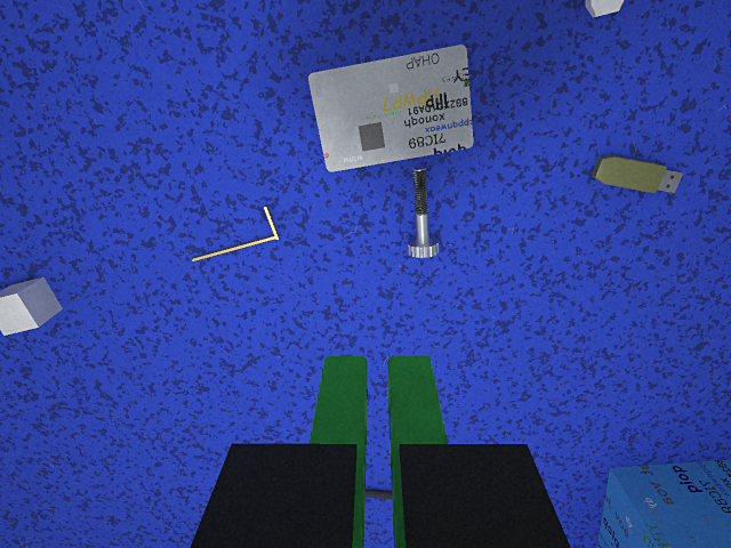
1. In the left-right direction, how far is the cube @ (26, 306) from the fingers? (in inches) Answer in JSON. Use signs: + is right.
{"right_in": -8.4}
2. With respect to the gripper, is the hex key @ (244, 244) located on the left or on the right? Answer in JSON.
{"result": "left"}
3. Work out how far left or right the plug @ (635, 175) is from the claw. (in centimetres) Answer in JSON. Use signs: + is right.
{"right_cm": 14.8}
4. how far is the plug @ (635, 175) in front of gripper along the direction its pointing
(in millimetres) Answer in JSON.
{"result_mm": 185}
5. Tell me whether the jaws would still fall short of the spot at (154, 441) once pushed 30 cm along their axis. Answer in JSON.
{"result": false}
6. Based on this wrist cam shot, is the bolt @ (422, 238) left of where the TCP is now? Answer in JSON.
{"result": false}
